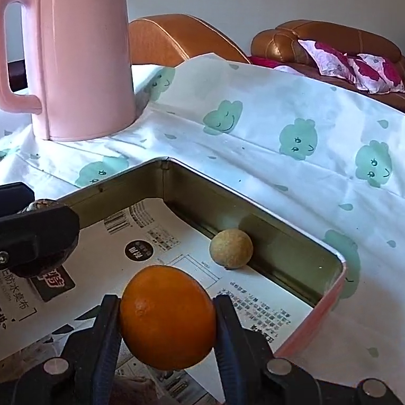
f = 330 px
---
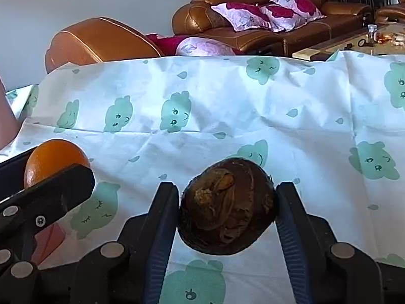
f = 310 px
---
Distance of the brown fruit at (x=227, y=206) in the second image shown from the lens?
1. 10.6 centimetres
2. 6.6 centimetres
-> 1
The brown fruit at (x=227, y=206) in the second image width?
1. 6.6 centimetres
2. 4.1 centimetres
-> 2
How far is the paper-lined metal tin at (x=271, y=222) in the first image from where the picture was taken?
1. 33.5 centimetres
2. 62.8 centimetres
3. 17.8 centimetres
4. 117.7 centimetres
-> 3
